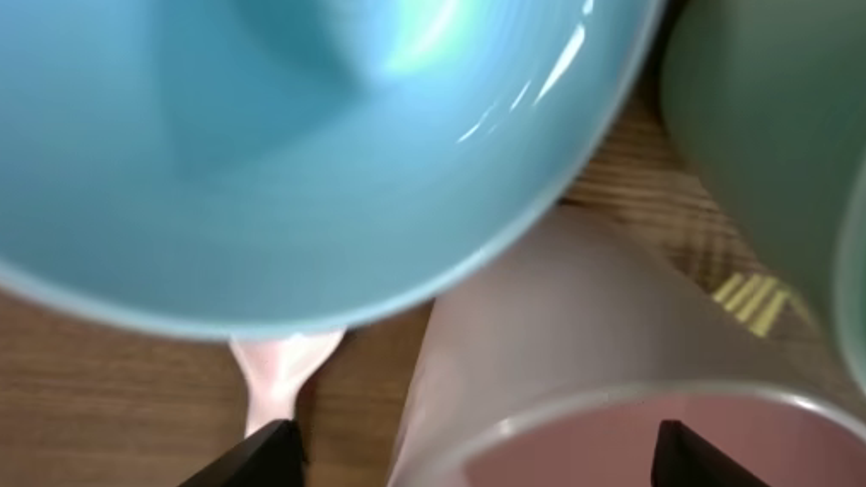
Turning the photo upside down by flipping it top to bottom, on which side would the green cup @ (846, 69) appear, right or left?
right
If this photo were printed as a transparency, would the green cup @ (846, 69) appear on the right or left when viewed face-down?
left
